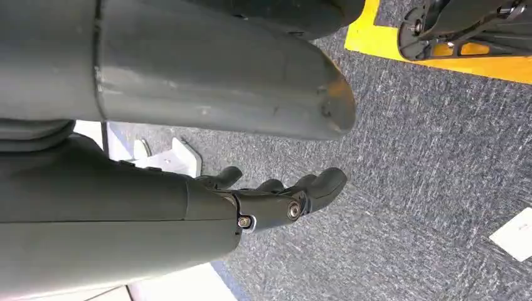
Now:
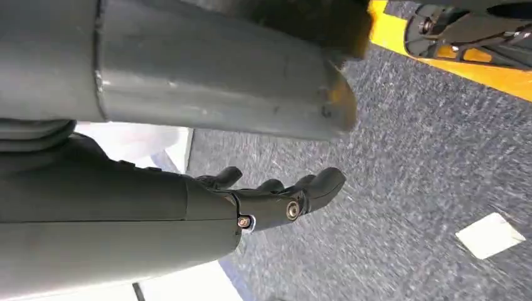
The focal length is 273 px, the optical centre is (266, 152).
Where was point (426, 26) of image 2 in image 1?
[417, 27]
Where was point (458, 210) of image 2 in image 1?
[486, 210]
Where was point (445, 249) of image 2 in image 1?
[480, 255]
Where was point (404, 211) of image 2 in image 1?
[427, 219]
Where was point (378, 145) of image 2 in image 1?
[389, 153]
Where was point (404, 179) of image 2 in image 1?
[421, 185]
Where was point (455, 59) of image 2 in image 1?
[453, 55]
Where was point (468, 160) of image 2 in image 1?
[486, 155]
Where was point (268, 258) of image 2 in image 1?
[290, 290]
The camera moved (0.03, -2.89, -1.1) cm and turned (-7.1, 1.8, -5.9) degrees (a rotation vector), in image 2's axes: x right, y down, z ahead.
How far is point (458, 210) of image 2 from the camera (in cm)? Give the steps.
In image 1: (486, 210)
Lens distortion: small
Without the rotation = (486, 210) rotated by (7.1, -1.8, 5.9) degrees = (462, 195)
Parallax in y = 195 − 210 = -15 px
Pixels from centre = 195 − 152 = 43 px
Depth = (focal length × move down − pixels from centre × move ahead) / parallax = (273 × (-2.89) − 43 × (-1.1)) / (-15) = (-788.97 − (-47.3)) / (-15) = -741.67 / (-15) = 49.4 cm
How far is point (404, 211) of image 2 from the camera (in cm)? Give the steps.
In image 1: (427, 219)
Lens distortion: small
Without the rotation = (427, 219) rotated by (7.1, -1.8, 5.9) degrees = (406, 198)
Parallax in y = 198 − 211 = -13 px
Pixels from centre = 198 − 152 = 46 px
Depth = (focal length × move down − pixels from centre × move ahead) / parallax = (273 × (-2.89) − 46 × (-1.1)) / (-13) = (-788.97 − (-50.6)) / (-13) = -738.37 / (-13) = 56.8 cm
